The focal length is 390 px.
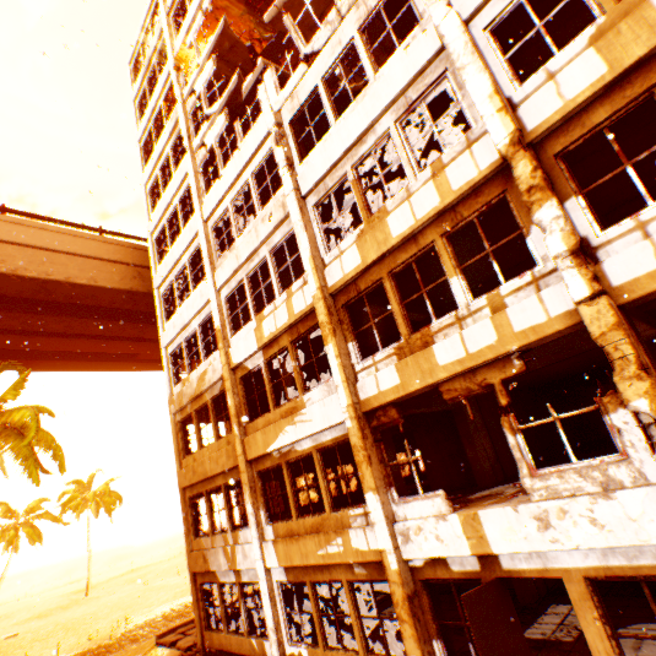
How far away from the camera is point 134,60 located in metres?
23.5

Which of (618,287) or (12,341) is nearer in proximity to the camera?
(618,287)

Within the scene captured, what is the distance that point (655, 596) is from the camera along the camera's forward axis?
855 centimetres

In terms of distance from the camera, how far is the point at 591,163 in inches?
316

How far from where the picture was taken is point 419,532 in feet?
23.9

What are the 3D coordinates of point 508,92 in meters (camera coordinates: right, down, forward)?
(3.10, -4.02, 7.07)

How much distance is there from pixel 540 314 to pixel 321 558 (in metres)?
7.32

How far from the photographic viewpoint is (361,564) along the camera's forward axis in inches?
331

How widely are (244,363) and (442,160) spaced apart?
26.4 ft

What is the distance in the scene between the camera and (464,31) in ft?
24.5

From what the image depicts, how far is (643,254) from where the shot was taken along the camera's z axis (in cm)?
535

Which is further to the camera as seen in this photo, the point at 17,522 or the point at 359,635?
the point at 17,522

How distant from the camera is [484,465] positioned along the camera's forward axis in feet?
36.3

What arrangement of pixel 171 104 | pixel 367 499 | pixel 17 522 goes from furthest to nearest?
pixel 17 522, pixel 171 104, pixel 367 499

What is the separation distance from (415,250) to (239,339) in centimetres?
690

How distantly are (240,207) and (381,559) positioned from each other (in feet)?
42.0

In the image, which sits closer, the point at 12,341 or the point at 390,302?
the point at 390,302

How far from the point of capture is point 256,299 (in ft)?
52.2

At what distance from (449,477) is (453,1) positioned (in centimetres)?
1224

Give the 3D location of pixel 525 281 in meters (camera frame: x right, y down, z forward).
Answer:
(3.23, -0.74, 6.52)

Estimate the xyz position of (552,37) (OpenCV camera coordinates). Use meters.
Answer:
(4.75, -6.12, 8.80)

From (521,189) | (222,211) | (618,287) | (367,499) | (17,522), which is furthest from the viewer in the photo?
(17,522)

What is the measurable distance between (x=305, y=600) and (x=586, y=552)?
13404 millimetres
